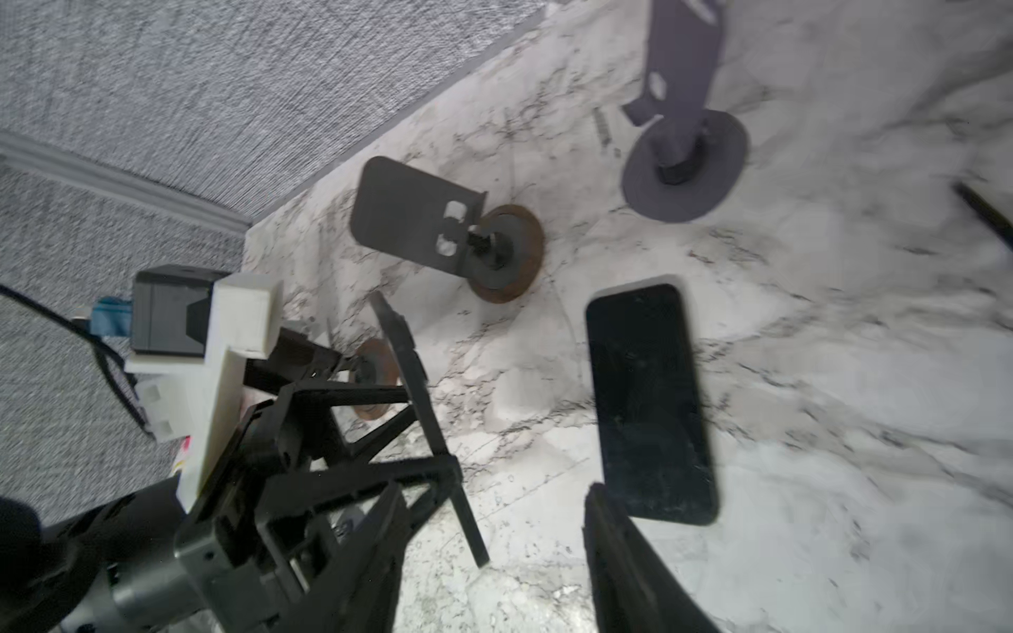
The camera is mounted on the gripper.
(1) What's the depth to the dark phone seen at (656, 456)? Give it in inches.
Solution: Somewhere near 9.3 in.
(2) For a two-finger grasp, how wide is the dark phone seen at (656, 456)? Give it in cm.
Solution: Something like 6.8 cm.
